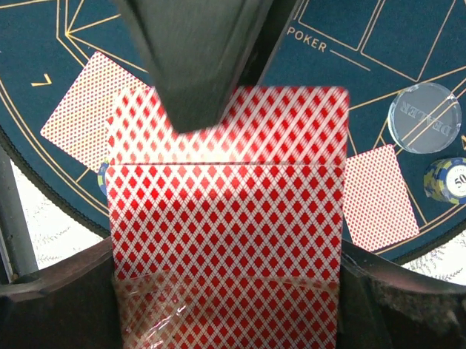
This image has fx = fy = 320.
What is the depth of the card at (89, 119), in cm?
27.9
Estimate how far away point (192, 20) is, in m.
0.07
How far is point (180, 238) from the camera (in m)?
0.09
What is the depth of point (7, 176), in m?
0.28
